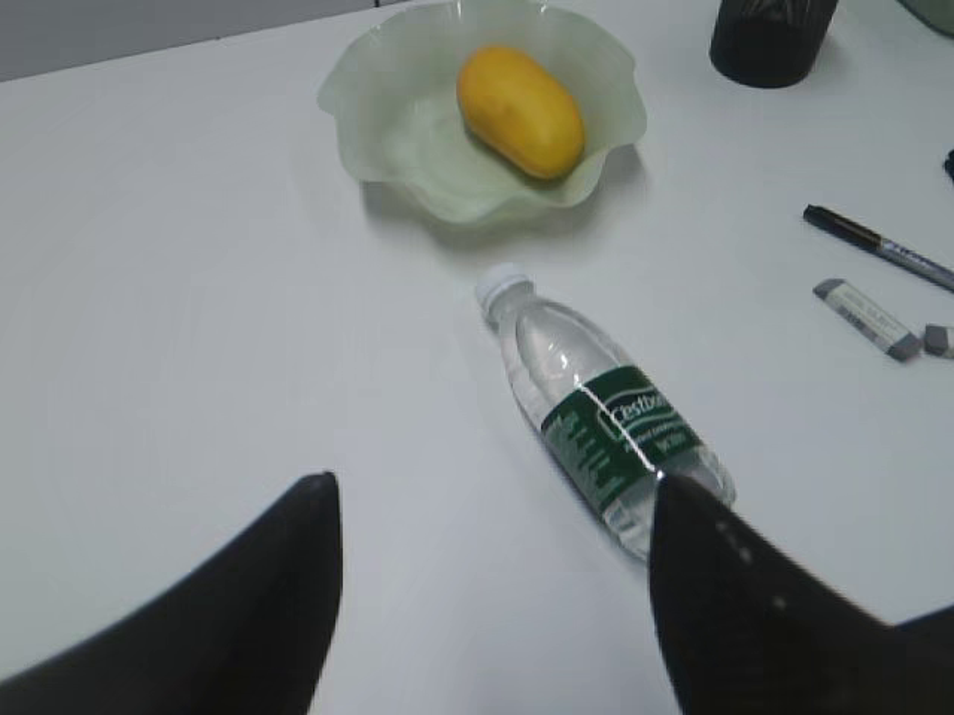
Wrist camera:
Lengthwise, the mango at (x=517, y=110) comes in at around 10.0cm.
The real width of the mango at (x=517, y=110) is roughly 6.0cm.
